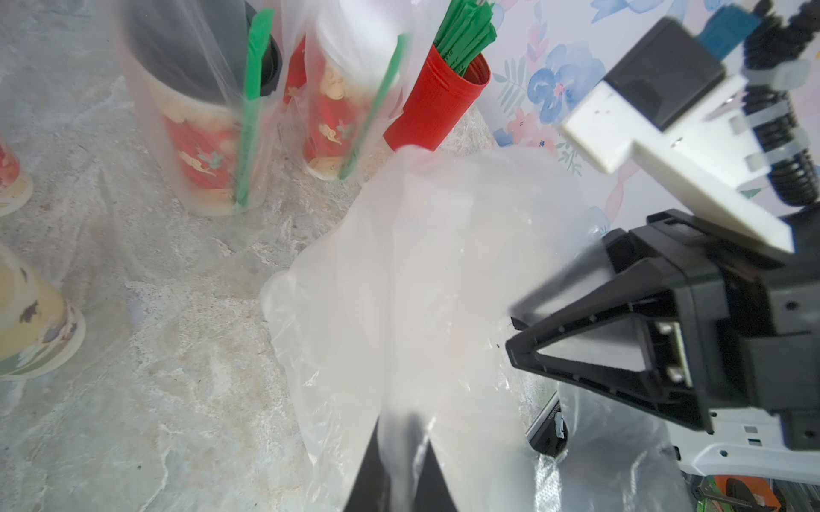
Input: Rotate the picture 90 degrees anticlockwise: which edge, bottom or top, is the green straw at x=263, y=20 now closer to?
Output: Bottom.
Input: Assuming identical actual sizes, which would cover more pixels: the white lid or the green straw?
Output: The green straw.
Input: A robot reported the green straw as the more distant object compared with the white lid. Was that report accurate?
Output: No.
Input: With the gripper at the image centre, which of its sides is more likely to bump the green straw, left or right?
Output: Left.
